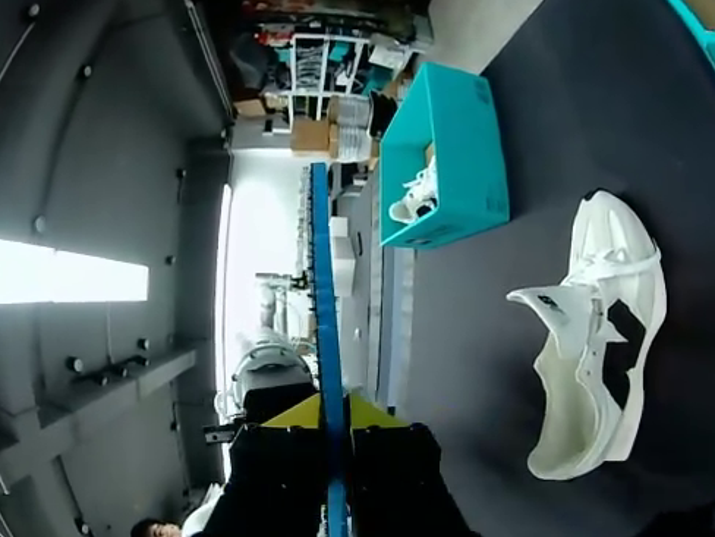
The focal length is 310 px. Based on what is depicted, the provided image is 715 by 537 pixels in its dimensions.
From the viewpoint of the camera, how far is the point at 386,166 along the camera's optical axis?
0.815 meters

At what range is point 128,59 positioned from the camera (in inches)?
86.85

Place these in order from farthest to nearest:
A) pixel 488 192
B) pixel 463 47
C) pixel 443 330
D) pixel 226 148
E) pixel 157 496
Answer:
pixel 226 148 → pixel 157 496 → pixel 463 47 → pixel 443 330 → pixel 488 192

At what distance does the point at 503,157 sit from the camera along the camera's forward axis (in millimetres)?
474

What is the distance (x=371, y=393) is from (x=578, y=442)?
1317mm

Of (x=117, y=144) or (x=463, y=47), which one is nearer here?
(x=463, y=47)

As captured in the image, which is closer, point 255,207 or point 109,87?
point 109,87

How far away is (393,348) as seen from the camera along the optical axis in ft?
4.067

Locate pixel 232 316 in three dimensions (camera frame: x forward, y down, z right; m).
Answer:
(4.675, 0.767, -2.031)

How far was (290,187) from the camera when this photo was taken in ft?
15.863

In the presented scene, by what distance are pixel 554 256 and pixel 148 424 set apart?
4856 mm

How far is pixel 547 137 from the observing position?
0.360 m

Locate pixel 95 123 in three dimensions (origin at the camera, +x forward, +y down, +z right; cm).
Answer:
(203.7, -154.5, -263.5)

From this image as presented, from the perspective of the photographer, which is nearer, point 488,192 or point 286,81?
point 488,192

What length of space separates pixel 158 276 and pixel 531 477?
190.93 inches

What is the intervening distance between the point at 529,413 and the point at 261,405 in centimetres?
38.0

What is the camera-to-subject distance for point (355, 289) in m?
2.014

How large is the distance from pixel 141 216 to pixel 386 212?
392.1 centimetres

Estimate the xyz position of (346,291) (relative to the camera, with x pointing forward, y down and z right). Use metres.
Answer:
(2.237, 0.165, -0.079)

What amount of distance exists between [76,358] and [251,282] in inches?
119.78

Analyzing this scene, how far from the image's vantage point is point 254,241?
15.648 feet

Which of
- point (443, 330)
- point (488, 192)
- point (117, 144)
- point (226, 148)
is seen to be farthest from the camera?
point (226, 148)

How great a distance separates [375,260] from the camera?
1509mm
